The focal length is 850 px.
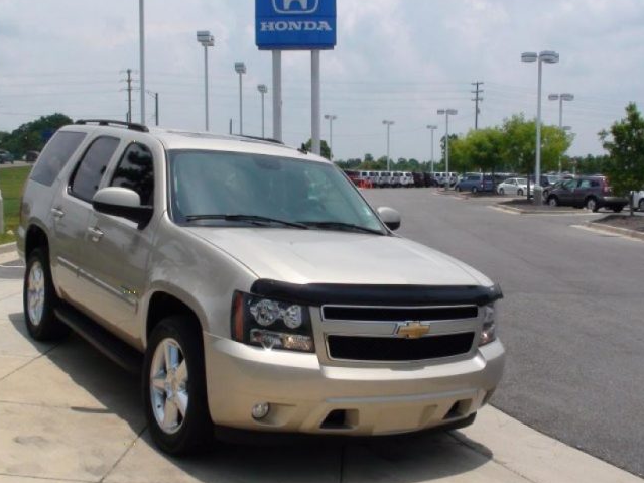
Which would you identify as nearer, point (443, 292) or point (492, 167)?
point (443, 292)

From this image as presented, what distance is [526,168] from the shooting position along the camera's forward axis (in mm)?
48168

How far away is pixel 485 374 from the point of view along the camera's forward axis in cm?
489

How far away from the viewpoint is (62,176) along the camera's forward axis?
725 cm

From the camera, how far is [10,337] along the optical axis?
757 centimetres

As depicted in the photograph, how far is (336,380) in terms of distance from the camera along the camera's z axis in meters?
4.33

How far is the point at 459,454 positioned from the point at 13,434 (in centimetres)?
274

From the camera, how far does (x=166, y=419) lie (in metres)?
4.90

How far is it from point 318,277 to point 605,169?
27169 millimetres

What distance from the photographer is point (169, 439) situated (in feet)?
15.8

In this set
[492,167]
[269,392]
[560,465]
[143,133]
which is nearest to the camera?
[269,392]

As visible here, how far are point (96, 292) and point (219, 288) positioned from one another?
1869 mm

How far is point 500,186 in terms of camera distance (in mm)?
61538

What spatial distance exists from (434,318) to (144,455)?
6.09 feet

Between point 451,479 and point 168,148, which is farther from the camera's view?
point 168,148

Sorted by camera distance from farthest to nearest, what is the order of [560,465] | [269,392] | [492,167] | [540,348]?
[492,167], [540,348], [560,465], [269,392]

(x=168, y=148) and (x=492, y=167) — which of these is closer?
(x=168, y=148)

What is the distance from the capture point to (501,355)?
5.08m

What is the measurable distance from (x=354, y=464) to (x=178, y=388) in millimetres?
1131

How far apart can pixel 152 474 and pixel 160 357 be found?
2.31 ft

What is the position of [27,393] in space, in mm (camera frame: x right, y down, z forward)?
(-2060, 1065, 5931)

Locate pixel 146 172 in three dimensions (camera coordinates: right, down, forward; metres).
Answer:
(-1.22, -0.48, 5.91)

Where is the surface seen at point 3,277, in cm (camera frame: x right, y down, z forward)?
(-422, 48, 1122)
